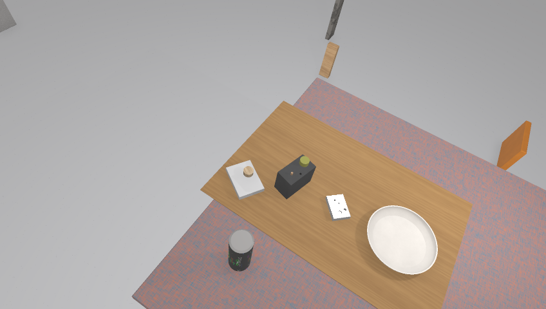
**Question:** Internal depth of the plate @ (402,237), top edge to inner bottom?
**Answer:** about 0.7 in

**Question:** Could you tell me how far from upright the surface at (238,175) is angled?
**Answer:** about 90 degrees

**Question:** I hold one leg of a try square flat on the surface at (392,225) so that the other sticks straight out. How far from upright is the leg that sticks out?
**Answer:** about 0 degrees

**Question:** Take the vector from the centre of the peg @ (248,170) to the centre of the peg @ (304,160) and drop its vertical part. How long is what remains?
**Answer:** about 5.7 in

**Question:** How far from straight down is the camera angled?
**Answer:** about 36 degrees

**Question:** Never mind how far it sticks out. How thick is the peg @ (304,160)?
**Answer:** about 1.0 in

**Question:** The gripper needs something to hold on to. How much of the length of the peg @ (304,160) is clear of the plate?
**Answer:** about 0.6 in

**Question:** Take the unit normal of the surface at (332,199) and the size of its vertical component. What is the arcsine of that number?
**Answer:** about 89 degrees

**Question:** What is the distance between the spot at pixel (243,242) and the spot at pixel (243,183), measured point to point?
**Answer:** about 9.5 in

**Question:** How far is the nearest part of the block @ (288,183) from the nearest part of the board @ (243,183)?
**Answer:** about 1.3 in

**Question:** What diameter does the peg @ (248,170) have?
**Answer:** about 1.1 in

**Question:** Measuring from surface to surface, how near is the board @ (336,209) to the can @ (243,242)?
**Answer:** about 9.5 in

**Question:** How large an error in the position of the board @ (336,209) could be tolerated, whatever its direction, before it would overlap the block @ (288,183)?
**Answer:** about 2.6 in

